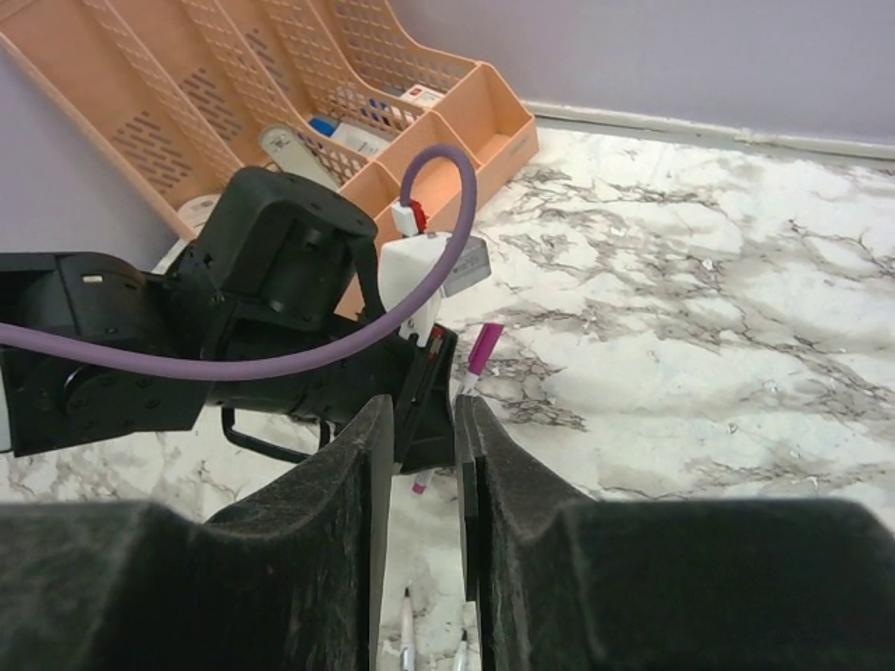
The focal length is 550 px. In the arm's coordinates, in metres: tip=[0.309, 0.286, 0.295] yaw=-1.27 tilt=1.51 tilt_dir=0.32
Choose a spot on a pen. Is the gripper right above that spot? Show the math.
Pen: pixel (409, 611)
Spot straight below the gripper: (543, 600)
Offset right in the picture ~ -0.094 m
Offset up in the picture ~ -0.001 m
Picture right, in the arm's axes = (cos(yaw), sin(yaw)) = (cos(-1.27), sin(-1.27)) = (0.296, -0.955)
Picture up, in the arm's axes = (-sin(yaw), cos(yaw)) = (0.955, 0.296)
Move = offset right * picture right + offset up * picture up = -0.094 * (0.296, -0.955) + (-0.001) * (0.955, 0.296) = (-0.029, 0.089) m
New position = tip + move = (0.309, 0.286) + (-0.029, 0.089) = (0.280, 0.375) m
Distance to move = sqrt((-0.029)**2 + 0.089**2) = 0.094 m
Lined up (within 0.02 m)? 0.094 >= 0.02, so no
